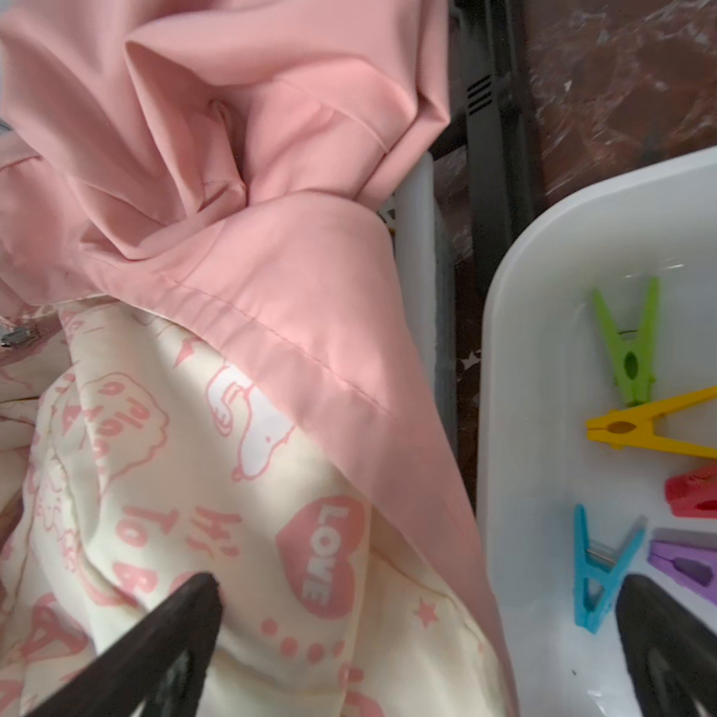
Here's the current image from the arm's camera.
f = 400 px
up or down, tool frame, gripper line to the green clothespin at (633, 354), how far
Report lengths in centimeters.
0.6 centimeters up.
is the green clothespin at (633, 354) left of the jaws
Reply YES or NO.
NO.
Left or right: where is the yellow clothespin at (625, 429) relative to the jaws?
Right.
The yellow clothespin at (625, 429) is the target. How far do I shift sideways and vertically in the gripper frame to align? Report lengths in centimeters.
9.5 centimeters right / 2.1 centimeters down.
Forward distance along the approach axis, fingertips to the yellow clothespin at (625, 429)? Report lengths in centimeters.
Around 8.9 centimeters.
